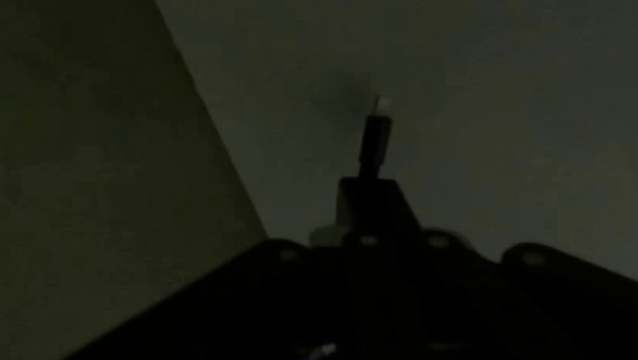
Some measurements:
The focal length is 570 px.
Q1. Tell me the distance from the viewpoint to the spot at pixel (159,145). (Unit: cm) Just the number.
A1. 18.9

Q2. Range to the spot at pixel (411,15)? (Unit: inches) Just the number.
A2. 6.6

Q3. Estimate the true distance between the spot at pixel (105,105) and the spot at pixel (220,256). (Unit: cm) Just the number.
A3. 7.0

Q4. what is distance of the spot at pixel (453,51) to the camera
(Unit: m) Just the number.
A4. 0.173

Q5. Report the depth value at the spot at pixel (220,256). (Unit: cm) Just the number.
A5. 21.2

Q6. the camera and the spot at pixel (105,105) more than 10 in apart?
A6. No

